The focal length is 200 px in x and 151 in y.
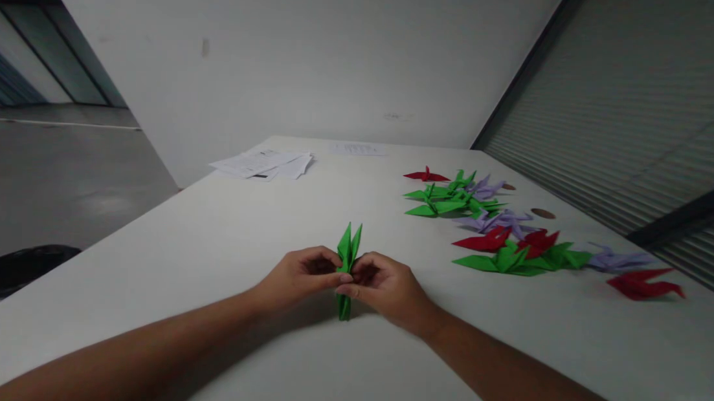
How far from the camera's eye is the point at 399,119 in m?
1.07

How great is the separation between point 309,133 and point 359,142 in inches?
10.41

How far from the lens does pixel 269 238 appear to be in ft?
1.72

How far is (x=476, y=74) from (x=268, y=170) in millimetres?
1102

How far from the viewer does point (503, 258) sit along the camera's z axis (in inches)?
16.74

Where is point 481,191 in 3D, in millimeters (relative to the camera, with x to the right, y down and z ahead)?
(380, -40, 667)

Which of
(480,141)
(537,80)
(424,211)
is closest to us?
(424,211)

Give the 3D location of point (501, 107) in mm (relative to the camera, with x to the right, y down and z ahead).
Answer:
(693, -596, 1013)

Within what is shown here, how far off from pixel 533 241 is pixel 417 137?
0.88m

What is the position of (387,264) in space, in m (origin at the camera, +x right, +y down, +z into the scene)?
(0.039, 0.109, 0.278)

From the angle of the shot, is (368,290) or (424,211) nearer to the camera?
(368,290)

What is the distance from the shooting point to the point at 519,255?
1.308 feet

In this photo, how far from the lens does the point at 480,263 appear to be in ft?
1.43

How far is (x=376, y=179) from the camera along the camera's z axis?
28.08 inches

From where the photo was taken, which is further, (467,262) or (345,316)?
(467,262)

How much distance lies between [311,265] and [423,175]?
1.848 feet

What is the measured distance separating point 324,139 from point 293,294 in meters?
0.96

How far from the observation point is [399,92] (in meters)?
0.98

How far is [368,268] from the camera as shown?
0.31 meters

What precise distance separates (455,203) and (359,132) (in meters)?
0.73

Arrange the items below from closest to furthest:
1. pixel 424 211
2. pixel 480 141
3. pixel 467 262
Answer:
pixel 467 262
pixel 424 211
pixel 480 141

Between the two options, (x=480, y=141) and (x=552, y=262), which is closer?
(x=552, y=262)

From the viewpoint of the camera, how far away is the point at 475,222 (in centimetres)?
52.1
